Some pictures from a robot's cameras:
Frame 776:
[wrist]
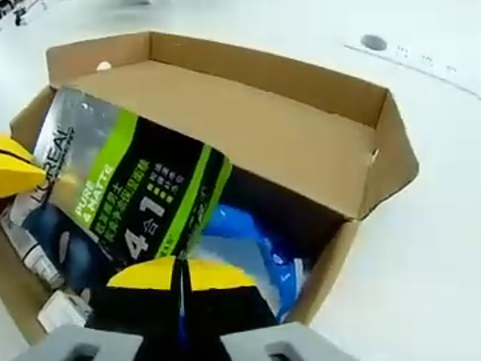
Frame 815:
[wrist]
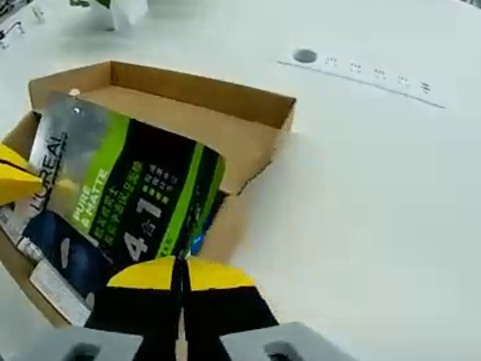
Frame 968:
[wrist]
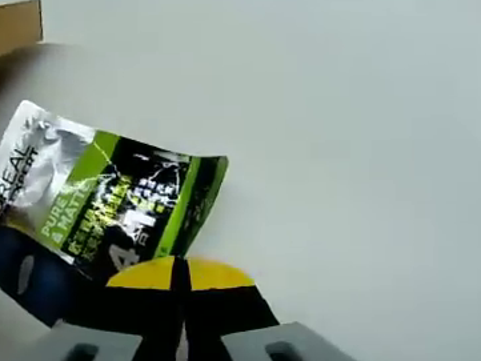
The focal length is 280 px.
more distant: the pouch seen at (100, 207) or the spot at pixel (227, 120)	The spot at pixel (227, 120)
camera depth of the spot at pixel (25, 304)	11.1 cm
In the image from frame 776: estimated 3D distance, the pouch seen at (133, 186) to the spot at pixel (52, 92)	18.1 cm
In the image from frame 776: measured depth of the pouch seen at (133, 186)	14.2 cm
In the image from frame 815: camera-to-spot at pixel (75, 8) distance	75.1 cm
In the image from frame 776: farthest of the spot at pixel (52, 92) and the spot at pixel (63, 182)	The spot at pixel (52, 92)
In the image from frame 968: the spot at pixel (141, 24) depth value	19.9 cm
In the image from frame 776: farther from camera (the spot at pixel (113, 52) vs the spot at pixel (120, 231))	The spot at pixel (113, 52)
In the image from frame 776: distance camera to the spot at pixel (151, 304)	7.4 cm
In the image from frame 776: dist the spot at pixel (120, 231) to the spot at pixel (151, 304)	7.8 cm
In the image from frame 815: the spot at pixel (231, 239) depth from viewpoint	23.9 cm
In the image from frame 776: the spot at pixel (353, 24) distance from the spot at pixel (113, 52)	35.9 cm
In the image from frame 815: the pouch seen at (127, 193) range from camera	14.1 cm
